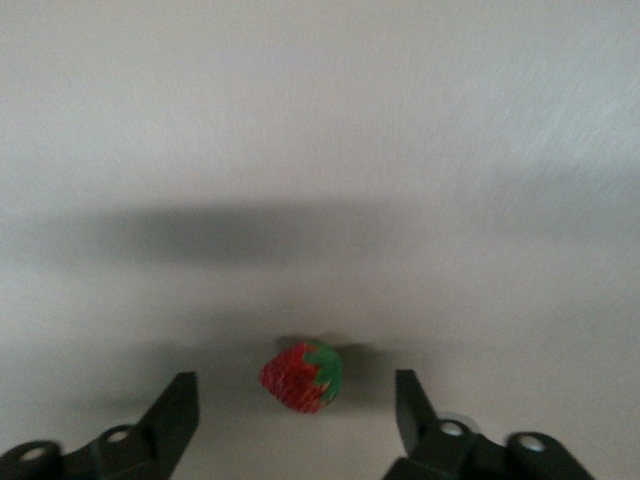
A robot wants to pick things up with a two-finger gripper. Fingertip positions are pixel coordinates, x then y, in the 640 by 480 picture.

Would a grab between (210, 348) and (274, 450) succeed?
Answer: No

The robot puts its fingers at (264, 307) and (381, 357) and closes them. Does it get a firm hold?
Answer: No

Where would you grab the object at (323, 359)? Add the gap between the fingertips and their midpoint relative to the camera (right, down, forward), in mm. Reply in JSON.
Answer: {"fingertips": [[251, 339], [361, 395]], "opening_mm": 58, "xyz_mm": [-8, 59, 180]}

